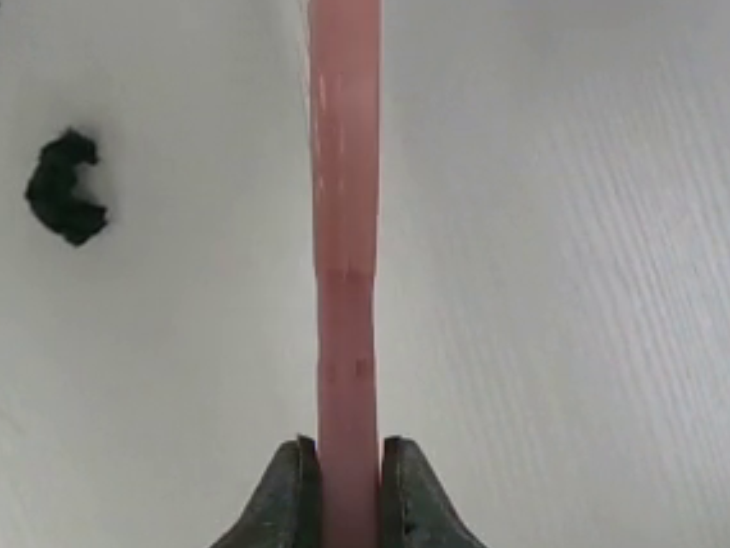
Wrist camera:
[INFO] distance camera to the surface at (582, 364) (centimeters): 36.0
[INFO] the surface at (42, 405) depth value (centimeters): 37.5
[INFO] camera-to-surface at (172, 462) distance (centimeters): 37.3
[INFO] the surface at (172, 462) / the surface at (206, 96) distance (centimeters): 13.5
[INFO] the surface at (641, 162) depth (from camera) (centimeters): 35.2
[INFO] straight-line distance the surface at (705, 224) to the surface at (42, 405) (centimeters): 25.1
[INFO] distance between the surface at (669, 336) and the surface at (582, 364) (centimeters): 3.2
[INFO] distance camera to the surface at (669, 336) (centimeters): 35.6
